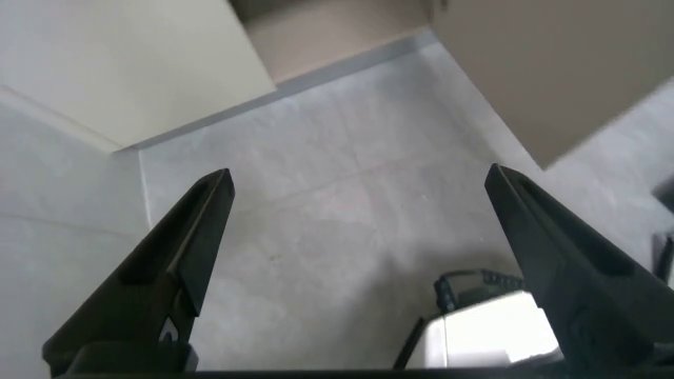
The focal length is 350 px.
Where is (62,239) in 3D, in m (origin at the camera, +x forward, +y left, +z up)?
(0.639, 0.520, -0.082)

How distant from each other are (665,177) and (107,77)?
45.72 inches

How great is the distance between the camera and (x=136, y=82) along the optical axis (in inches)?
26.56

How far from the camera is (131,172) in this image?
0.901 metres

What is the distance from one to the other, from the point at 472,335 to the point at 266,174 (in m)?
0.611

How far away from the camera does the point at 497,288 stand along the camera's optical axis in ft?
1.740

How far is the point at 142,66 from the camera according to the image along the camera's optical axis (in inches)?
25.40

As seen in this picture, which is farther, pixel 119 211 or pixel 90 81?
pixel 119 211

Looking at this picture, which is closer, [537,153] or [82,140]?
[537,153]

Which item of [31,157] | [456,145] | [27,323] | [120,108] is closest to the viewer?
[27,323]

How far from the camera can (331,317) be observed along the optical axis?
779 mm

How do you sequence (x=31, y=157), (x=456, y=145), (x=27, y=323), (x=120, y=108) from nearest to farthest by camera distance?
(x=27, y=323), (x=31, y=157), (x=120, y=108), (x=456, y=145)

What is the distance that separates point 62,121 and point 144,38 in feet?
0.941

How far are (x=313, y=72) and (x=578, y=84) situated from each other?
54.2cm

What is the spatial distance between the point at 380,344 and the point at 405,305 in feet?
0.331

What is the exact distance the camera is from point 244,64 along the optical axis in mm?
727

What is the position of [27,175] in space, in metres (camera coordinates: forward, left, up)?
(0.609, 0.560, 0.038)

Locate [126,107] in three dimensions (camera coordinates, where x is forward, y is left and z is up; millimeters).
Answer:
(728, 452, 191)

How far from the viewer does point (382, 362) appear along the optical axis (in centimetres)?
73.2

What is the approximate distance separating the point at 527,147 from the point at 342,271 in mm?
466

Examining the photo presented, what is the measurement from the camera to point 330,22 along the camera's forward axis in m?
0.826

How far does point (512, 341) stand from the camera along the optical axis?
0.511 metres

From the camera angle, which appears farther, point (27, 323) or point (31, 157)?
point (31, 157)
